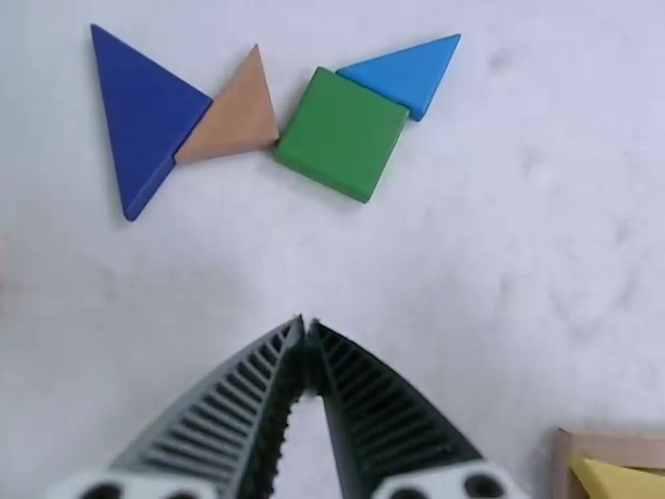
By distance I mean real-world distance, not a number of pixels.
Q1. how far away is pixel (495, 74) from pixel (495, 40)
A1. 1.4 centimetres

Q2. depth from camera for pixel (495, 40)
A2. 18.0 centimetres

Q3. Is the separation between pixel (589, 201) and the camera under 31 centimetres? True or false?
A3. true

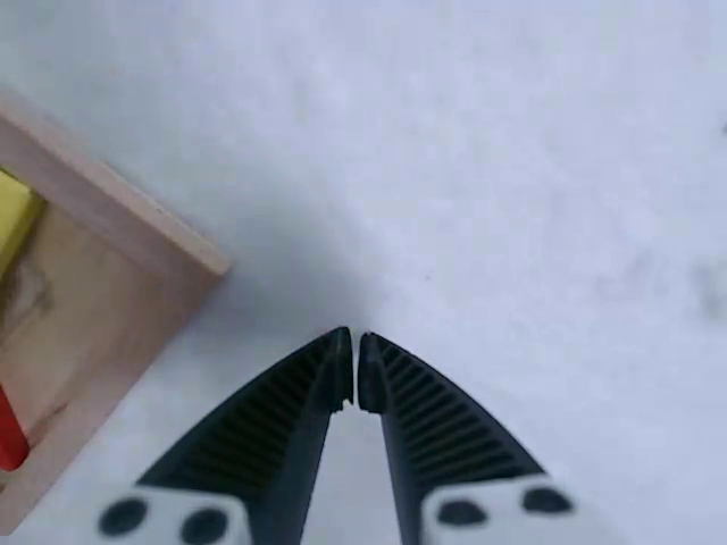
Q4. how far away is pixel (368, 321) from pixel (122, 366)
A4. 6.7 centimetres

Q5. depth from camera for pixel (124, 169)
A5. 11.3 centimetres

Q6. Is the separation between pixel (636, 437) and the camera under 28 centimetres? True or false?
A6. true

